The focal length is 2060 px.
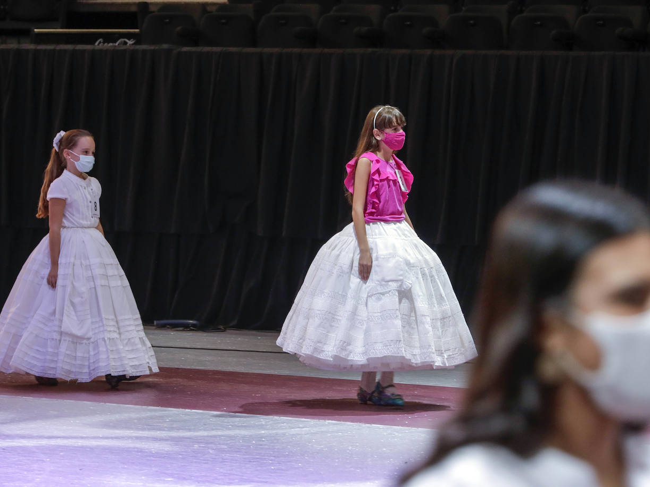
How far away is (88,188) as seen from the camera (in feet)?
36.8

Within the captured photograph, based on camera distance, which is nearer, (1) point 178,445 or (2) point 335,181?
(1) point 178,445

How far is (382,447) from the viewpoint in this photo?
8.20 meters

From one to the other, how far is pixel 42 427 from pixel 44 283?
2.49 m

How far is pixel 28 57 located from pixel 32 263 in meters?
7.39

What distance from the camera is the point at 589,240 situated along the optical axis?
1374 millimetres

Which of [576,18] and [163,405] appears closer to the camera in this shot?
[163,405]

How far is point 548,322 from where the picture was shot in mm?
1385

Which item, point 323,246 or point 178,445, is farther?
point 323,246

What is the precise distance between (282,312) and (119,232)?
1812 millimetres

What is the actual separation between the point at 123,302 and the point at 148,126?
695 centimetres

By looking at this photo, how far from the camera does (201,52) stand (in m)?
17.6

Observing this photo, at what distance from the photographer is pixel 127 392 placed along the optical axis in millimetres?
10922

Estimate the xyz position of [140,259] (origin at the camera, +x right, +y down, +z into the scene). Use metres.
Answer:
(-1.64, 0.14, 18.34)

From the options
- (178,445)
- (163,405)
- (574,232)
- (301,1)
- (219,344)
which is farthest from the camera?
(301,1)

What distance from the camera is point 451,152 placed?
16.3 metres

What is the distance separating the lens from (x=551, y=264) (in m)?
1.37

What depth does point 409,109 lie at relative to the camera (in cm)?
1659

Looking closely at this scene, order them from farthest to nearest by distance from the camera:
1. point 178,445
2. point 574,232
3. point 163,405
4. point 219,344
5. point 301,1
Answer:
1. point 301,1
2. point 219,344
3. point 163,405
4. point 178,445
5. point 574,232

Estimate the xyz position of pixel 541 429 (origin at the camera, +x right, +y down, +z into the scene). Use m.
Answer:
(0.15, 0.13, 1.40)

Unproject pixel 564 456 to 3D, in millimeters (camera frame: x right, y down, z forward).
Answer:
(161, 144, 1389)

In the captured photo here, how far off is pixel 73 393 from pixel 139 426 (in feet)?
6.29

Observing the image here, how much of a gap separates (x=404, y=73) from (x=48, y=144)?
3.64m
